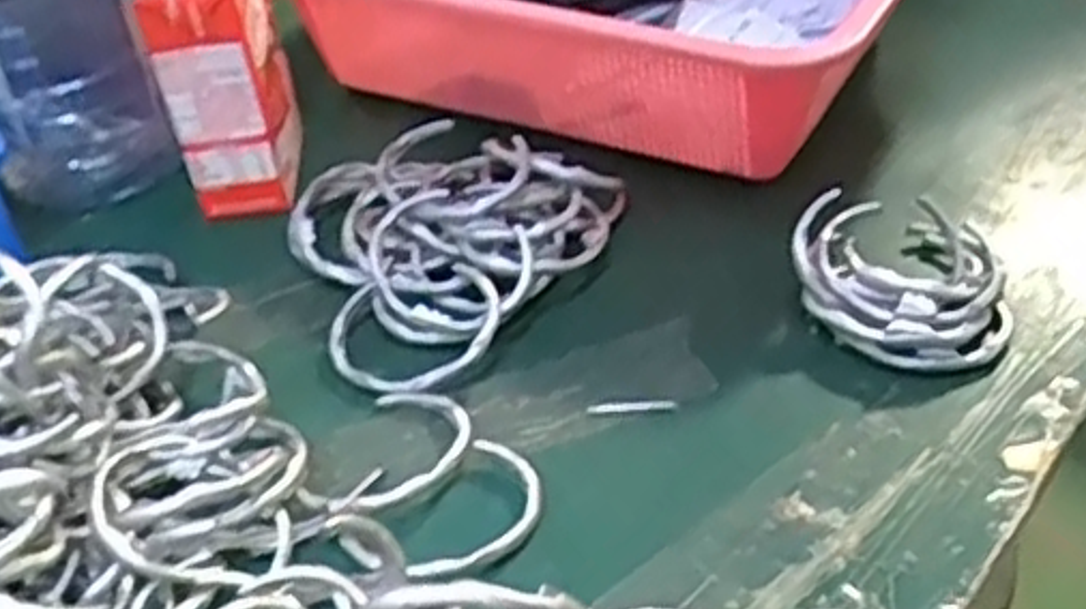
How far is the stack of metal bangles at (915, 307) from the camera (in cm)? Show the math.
Opposite edges: (796, 277), (1005, 277)
Real span ≈ 8.0 cm
Apparent span = 1005 - 796 = 209 px
Focal length ≈ 1240 px
Distance from the camera = focal length · real span / apparent span = 1240 · 8.0 / 209 = 47.5 cm
